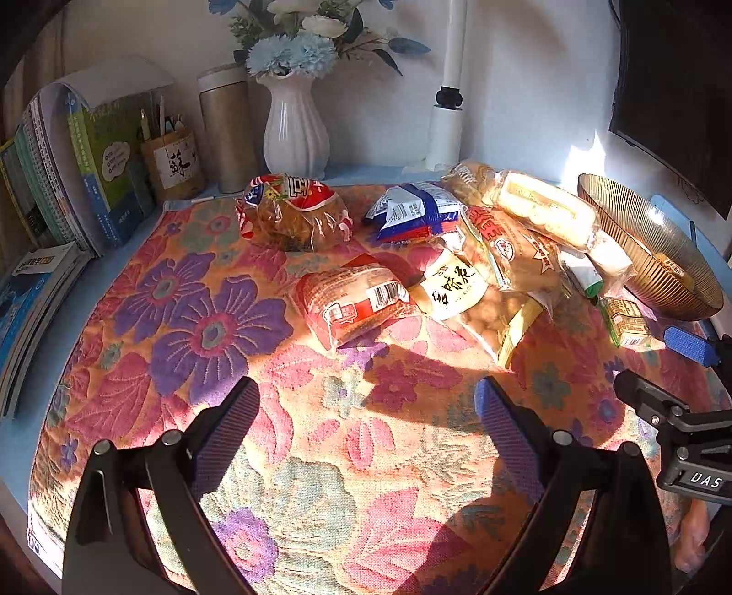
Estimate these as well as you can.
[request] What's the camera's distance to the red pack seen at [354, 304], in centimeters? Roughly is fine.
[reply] It's 17 centimeters away.
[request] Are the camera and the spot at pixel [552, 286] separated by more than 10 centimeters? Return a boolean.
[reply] true
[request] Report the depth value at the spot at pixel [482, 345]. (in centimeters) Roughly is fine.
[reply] Maybe 18 centimeters.
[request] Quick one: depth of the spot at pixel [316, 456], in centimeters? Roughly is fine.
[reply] The depth is 14 centimeters.
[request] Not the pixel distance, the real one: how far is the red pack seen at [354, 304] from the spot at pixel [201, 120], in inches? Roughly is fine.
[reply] My estimate is 17 inches.
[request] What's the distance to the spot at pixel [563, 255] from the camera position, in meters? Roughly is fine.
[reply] 0.19 meters from the camera.
